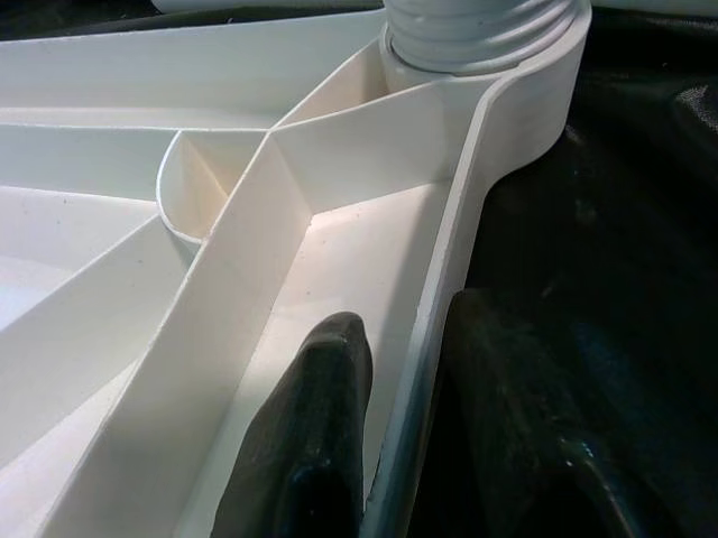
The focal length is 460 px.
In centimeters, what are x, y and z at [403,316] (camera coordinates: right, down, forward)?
(1.1, 1.3, 12.1)

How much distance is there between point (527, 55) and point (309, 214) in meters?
0.086

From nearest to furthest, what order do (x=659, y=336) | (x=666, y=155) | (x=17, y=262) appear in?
(x=659, y=336) → (x=666, y=155) → (x=17, y=262)

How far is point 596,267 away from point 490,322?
55 millimetres

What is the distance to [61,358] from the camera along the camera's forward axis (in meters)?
0.134

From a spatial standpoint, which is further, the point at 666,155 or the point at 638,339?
the point at 666,155

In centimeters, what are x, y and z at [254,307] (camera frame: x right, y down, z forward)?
(-3.3, 1.2, 14.0)

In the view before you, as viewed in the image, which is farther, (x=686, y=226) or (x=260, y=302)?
(x=260, y=302)

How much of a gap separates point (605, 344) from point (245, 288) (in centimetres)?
9.7

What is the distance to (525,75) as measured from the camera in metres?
0.112

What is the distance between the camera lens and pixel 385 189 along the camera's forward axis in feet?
0.479

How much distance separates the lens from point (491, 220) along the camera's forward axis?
0.131 metres

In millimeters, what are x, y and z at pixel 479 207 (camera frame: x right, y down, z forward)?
(33, -17, 130)

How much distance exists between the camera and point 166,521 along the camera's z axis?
0.107m

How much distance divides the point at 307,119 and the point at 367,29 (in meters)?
0.039

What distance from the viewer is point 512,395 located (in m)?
0.062

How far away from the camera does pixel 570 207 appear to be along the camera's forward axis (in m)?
0.127

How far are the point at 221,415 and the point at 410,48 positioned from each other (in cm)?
11.3

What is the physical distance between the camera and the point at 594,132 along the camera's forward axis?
0.139 meters

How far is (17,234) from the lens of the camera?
20.1cm

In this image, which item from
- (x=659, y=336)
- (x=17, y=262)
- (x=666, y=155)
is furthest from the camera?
(x=17, y=262)
